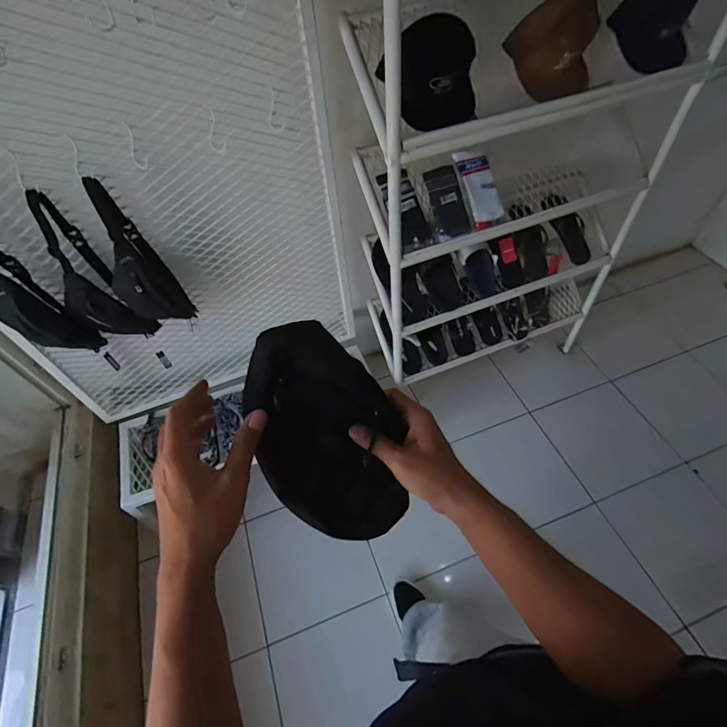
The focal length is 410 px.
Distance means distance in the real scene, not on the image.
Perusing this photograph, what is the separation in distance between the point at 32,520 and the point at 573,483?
1.932 metres

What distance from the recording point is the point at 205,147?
0.936m

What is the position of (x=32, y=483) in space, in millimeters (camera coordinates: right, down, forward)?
(-1196, 433, 1481)

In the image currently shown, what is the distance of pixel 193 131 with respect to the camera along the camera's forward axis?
2.963ft

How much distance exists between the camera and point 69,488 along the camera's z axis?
1.304 meters

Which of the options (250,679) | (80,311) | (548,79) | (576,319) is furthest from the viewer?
(576,319)

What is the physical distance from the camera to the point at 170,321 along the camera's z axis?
128.1cm

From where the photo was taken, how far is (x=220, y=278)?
47.27 inches

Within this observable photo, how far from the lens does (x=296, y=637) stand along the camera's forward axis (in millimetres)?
1307

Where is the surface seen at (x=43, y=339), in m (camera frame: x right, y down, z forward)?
(-0.861, -0.063, 1.104)

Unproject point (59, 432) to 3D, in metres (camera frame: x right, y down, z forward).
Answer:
(-1.038, 0.234, 1.400)

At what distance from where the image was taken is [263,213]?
43.77 inches

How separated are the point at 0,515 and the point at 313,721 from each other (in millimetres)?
1242

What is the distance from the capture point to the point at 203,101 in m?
0.865

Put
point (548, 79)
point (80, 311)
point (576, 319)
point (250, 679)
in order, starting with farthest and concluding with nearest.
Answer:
1. point (576, 319)
2. point (250, 679)
3. point (80, 311)
4. point (548, 79)

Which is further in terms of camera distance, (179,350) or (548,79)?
(179,350)

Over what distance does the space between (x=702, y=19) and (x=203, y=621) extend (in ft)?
4.937

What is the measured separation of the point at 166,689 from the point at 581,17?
4.033 feet

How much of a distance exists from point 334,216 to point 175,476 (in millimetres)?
982

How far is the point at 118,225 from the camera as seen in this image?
97.5 centimetres

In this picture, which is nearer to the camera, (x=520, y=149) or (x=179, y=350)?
(x=520, y=149)

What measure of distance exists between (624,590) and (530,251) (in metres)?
1.133

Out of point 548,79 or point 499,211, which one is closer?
point 548,79
